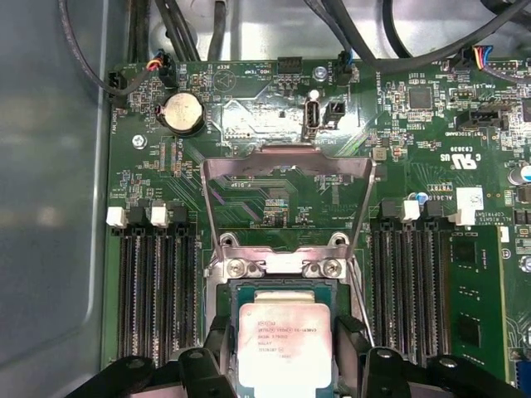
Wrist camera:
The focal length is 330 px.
The small square cpu chip at [419, 94]: how wide?
-> 1.2 cm
Estimate the camera's range to the small square cpu chip at [419, 94].
A: 17.0 cm
B: 30.7 cm
-> A
